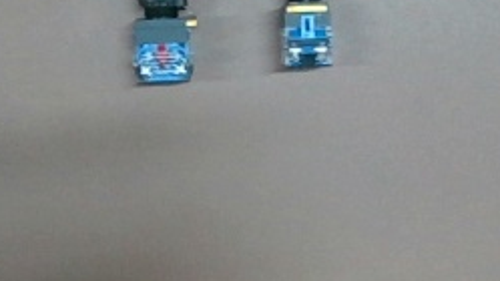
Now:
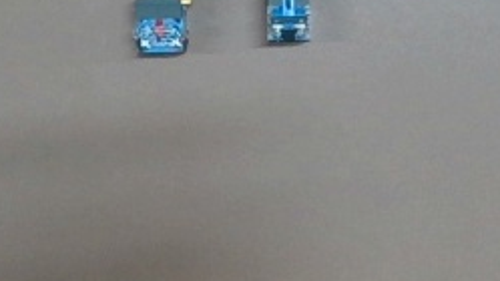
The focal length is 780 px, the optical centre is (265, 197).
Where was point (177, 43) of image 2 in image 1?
[182, 70]
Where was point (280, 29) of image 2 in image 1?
[298, 52]
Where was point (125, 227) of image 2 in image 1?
[125, 275]
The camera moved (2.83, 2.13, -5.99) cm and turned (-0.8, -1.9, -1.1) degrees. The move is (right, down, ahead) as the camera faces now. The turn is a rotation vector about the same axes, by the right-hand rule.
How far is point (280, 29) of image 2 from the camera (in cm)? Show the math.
Match in image 1: (298, 52)
Lens distortion: small
Without the rotation = (298, 52) rotated by (0.8, 1.9, 1.1) degrees = (327, 41)
Parallax in x = 327 − 280 = 47 px
Pixels from centre = 327 − 265 = 62 px
Depth = (focal length × move right − pixels from centre × move ahead) / parallax = (780 × 2.83 − 62 × (-5.99)) / 47 = (2207.4 − (-371.38)) / 47 = 2578.78 / 47 = 54.9 cm
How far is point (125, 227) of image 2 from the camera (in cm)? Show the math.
Match in image 1: (125, 275)
Lens distortion: small
Without the rotation = (125, 275) rotated by (0.8, 1.9, 1.1) degrees = (150, 261)
Parallax in y = 261 − 227 = 34 px
Pixels from centre = 261 − 197 = 64 px
Depth = (focal length × move down − pixels from centre × move ahead) / parallax = (780 × 2.13 − 64 × (-5.99)) / 34 = (1661.4 − (-383.36)) / 34 = 2044.76 / 34 = 60.1 cm
